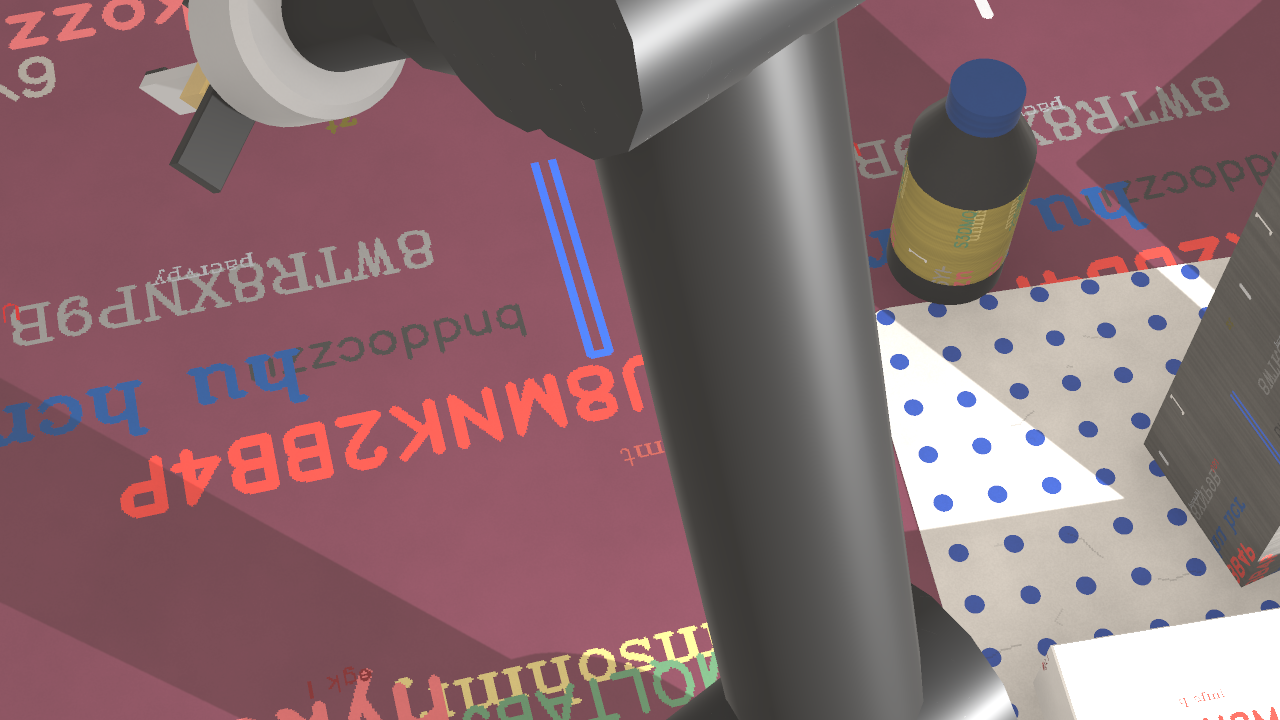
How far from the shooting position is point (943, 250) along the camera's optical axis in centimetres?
83.9

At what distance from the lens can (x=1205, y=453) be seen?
78.9 centimetres

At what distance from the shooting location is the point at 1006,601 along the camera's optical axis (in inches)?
31.30

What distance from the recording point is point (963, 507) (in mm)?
818

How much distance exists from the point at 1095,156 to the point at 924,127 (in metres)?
0.142

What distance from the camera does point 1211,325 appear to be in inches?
29.56

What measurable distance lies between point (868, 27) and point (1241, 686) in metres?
0.374

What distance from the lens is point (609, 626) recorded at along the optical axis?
2.577 ft

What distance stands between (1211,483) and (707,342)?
0.405 metres

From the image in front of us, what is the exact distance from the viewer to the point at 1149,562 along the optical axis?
2.644ft

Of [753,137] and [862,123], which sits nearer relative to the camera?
[753,137]

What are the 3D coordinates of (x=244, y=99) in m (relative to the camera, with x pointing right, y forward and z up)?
(-0.134, 0.675, 0.088)

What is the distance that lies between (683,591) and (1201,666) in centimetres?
20.0

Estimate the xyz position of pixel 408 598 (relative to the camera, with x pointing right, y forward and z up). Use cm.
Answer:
(-9.2, 79.0, -9.4)

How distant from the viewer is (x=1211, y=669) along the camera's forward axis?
2.433ft

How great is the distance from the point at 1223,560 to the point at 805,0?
1.603 ft

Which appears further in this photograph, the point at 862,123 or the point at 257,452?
the point at 862,123

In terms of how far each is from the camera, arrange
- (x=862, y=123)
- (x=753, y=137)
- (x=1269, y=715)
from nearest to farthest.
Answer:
1. (x=753, y=137)
2. (x=1269, y=715)
3. (x=862, y=123)

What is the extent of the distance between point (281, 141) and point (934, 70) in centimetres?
30.7

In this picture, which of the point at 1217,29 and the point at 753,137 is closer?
the point at 753,137

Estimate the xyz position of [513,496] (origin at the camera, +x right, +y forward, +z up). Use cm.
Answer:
(-5.2, 81.6, -5.6)

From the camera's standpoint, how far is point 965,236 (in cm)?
82.9

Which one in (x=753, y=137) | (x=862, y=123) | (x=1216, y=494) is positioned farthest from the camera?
(x=862, y=123)
